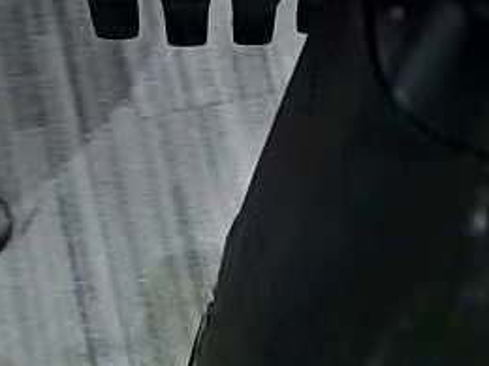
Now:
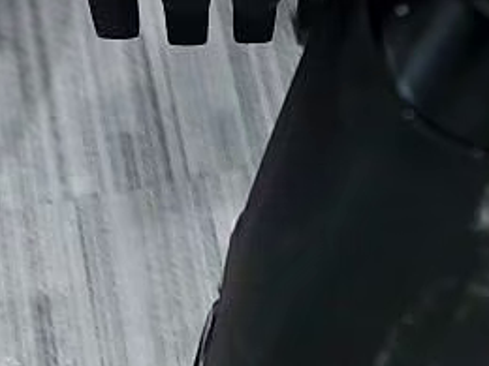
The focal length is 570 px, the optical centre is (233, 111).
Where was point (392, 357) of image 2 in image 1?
on the gripper
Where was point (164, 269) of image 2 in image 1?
hidden
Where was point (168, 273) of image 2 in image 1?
hidden
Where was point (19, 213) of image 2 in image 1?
[165, 114]
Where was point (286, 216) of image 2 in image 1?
on the gripper
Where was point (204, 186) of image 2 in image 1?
hidden
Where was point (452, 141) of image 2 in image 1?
on the gripper
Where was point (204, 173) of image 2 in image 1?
hidden
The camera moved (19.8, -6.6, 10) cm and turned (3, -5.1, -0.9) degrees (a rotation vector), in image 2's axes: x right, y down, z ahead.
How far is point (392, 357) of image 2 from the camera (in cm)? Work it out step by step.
Same point in image 1: it moves with the camera, so can't triangulate
Depth by eye ≈ 6.2 cm
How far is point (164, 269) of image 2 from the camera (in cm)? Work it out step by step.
Same point in image 1: hidden, so can't triangulate
Depth by eye ≈ 60.0 cm
